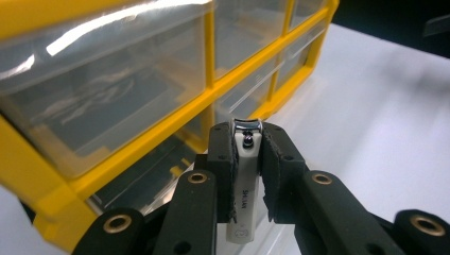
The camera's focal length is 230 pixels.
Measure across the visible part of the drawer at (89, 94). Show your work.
Actual size ≈ 11.4 cm
Edge pixels: (8, 119), (203, 60)
Size in pixels = √((203 − 8)² + (119 − 60)²) = 204 px
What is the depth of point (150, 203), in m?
0.232
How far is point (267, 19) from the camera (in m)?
0.215
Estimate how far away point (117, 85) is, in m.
0.124
